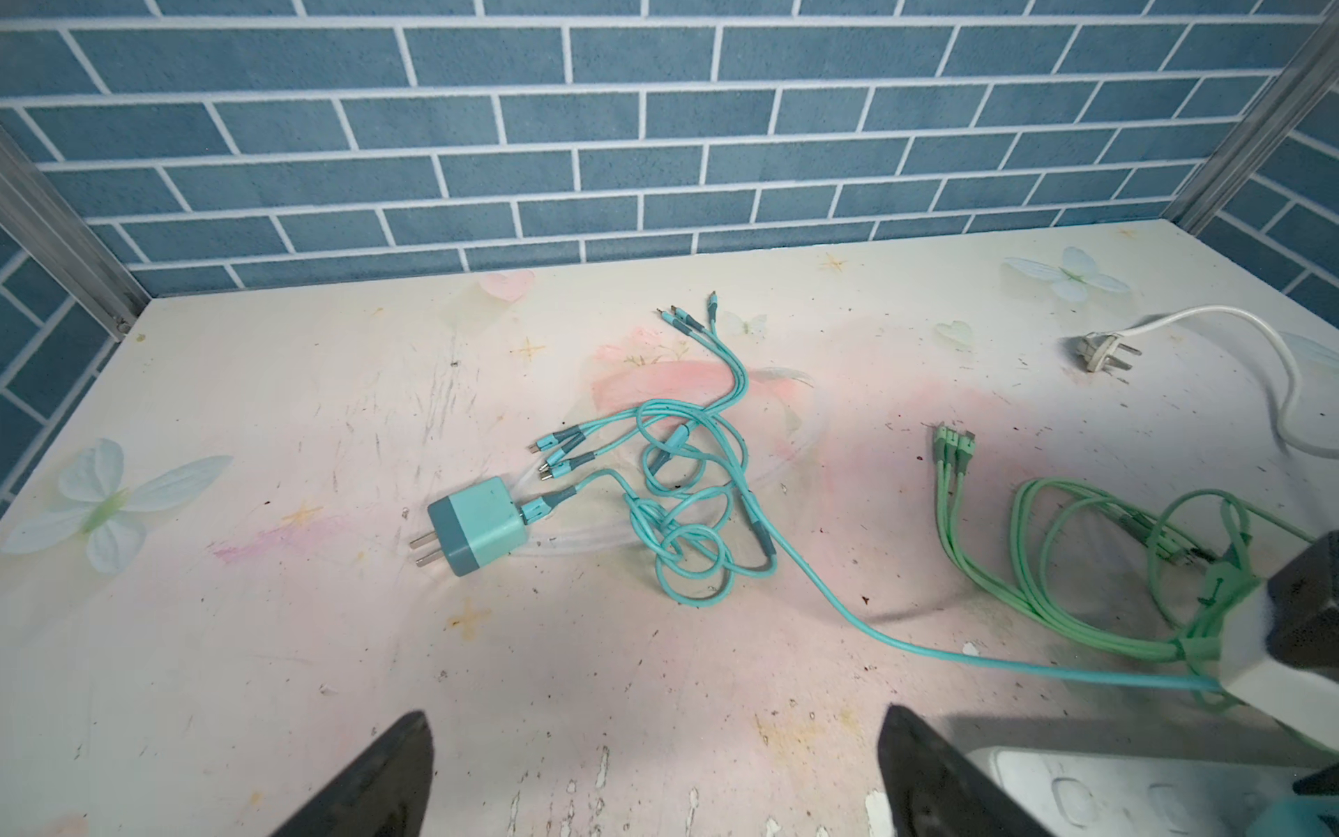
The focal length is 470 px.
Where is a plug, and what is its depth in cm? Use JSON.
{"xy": [476, 533], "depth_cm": 27.0}
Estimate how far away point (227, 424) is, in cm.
34.6
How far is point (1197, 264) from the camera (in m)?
0.521
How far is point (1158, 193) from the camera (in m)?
0.591
